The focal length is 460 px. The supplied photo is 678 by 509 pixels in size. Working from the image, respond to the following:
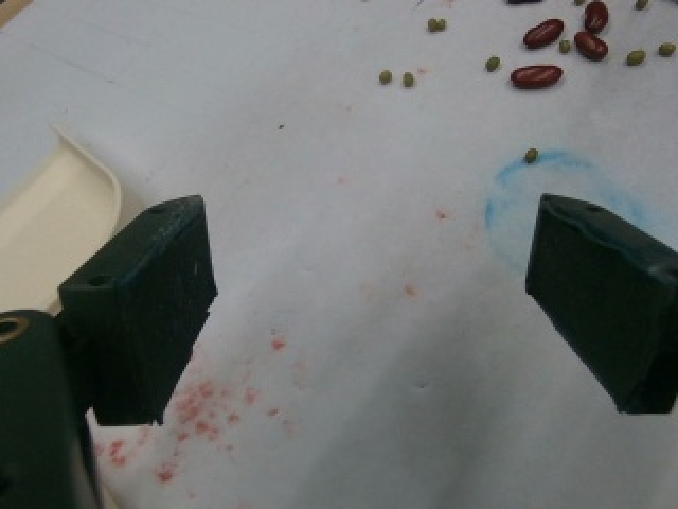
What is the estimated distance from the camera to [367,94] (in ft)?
0.633

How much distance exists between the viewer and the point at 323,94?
0.201 metres

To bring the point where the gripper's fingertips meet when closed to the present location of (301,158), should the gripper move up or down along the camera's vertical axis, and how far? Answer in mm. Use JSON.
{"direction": "up", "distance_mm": 34}

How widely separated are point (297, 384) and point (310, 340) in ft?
0.047

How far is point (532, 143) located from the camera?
6.24 inches

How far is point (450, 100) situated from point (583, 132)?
5.0 cm

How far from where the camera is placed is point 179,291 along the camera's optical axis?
0.301 ft

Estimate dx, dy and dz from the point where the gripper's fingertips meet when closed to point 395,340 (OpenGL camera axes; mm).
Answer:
(10, -31, -32)

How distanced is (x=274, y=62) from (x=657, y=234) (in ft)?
0.578

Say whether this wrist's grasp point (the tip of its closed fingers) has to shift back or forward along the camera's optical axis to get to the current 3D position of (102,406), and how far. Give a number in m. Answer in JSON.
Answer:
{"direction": "back", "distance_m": 0.029}

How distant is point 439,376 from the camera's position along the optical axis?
130 mm

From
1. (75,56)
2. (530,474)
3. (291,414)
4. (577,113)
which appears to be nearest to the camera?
(530,474)

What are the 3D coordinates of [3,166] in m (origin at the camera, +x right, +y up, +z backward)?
(-0.178, 0.047, -0.245)

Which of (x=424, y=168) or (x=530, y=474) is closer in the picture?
(x=530, y=474)

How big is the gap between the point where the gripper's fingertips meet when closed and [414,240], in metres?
0.049

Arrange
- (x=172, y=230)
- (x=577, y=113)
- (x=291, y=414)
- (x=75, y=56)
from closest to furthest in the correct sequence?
(x=172, y=230) → (x=291, y=414) → (x=577, y=113) → (x=75, y=56)

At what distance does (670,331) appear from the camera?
7.3 cm

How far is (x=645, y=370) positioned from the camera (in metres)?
0.076

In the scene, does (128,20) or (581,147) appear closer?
(581,147)

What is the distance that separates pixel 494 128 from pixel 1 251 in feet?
0.715

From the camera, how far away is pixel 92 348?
0.075 metres

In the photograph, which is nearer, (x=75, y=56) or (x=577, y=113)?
(x=577, y=113)

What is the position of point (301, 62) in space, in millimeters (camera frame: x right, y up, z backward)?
(-17, 90, -216)

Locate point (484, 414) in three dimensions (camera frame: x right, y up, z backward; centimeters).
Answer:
(3.9, -4.3, -12.2)

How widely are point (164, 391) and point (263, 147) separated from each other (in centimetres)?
13.2

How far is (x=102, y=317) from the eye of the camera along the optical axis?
0.073m
